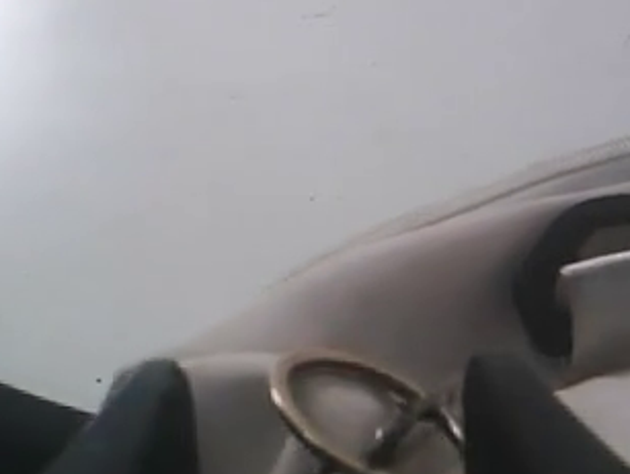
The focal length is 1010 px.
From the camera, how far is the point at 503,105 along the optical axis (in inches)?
20.60

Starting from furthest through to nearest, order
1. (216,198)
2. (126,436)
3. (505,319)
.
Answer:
1. (216,198)
2. (505,319)
3. (126,436)

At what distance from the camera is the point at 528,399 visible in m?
0.10

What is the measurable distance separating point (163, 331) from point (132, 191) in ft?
0.28

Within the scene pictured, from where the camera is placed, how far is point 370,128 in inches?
19.99

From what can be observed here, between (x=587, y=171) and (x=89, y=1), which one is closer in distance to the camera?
(x=587, y=171)

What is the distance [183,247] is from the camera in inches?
17.68

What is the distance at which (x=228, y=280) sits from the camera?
43.7cm

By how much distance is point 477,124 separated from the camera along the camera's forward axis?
0.51 m

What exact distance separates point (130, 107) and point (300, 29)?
0.367 feet

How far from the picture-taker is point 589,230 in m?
0.19

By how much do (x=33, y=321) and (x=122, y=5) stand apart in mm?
232

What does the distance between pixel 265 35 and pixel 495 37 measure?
0.425ft

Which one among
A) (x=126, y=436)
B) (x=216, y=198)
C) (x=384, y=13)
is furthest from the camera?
(x=384, y=13)

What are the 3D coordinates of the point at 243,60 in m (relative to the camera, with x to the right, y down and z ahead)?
(-0.039, -0.096, 0.544)

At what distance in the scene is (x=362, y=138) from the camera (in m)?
0.50

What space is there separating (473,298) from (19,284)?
0.950 feet

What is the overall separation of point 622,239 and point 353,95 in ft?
1.12

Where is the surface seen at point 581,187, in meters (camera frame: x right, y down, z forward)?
(0.053, -0.010, 0.202)

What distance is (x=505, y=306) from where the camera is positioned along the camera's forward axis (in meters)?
0.19

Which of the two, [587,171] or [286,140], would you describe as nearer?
[587,171]

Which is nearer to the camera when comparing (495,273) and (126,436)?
(126,436)

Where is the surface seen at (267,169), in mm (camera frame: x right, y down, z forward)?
(-23, -33, 485)
